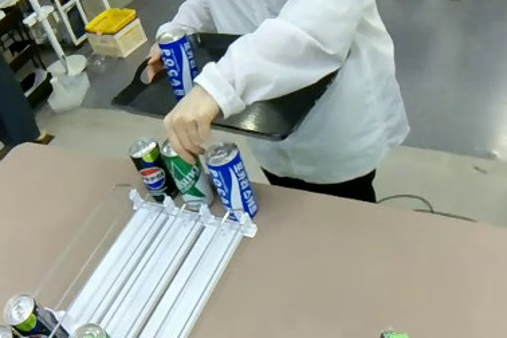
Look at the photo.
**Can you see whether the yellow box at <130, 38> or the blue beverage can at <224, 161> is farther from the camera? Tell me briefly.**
It would be the yellow box.

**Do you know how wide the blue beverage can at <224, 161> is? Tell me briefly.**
Somewhere near 5 centimeters.

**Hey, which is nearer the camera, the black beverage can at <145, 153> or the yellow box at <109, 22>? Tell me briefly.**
The black beverage can.

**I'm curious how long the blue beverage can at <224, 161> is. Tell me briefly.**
close to 11 centimeters

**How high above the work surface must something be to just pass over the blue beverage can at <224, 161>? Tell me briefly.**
It reaches 12 centimeters.

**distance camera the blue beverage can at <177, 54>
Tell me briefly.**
The blue beverage can at <177, 54> sits about 80 centimeters away.

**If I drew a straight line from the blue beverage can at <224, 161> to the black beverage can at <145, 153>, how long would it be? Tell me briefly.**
Around 16 centimeters, point to point.

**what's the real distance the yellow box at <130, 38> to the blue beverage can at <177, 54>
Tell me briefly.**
I get 258 centimeters.

